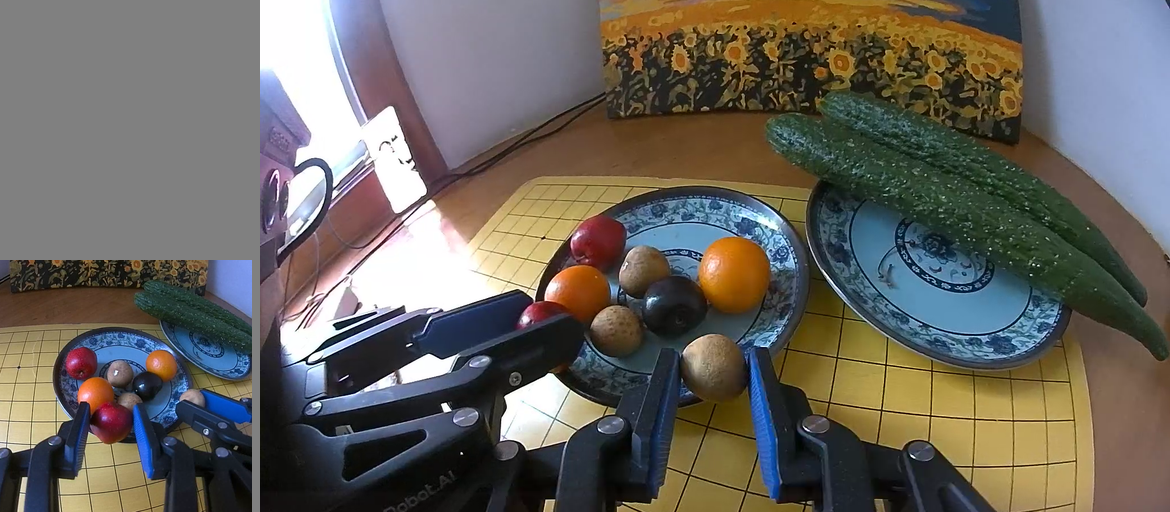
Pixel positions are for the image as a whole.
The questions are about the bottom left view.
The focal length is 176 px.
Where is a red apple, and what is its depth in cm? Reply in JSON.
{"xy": [81, 362], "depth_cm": 16.1}
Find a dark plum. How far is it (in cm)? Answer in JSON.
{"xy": [146, 385], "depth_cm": 15.8}
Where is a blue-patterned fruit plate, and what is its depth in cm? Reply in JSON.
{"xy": [112, 339], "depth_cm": 22.4}
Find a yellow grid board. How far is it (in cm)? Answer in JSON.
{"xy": [3, 396], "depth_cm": 15.7}
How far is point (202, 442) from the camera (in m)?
0.15
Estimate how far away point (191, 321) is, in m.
0.22
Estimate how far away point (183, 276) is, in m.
0.38
